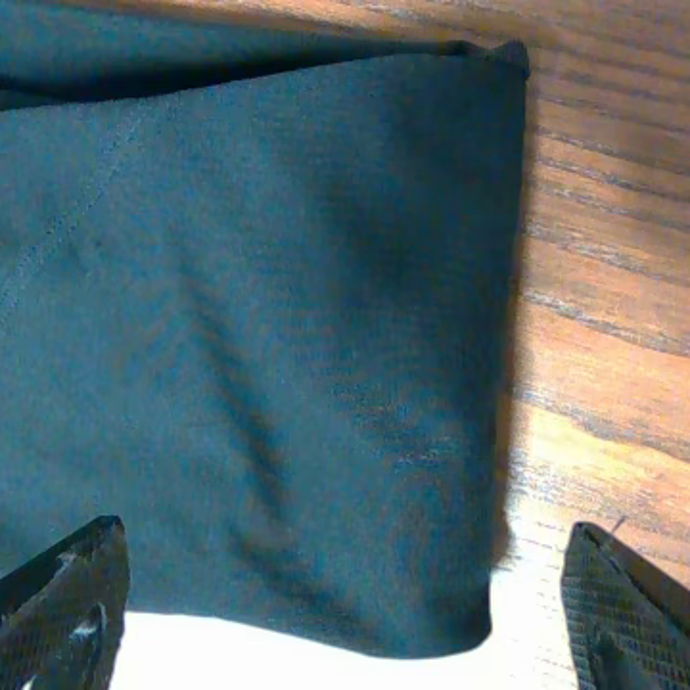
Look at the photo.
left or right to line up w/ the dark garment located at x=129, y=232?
left

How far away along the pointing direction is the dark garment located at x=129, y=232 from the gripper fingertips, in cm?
around 10.2 centimeters

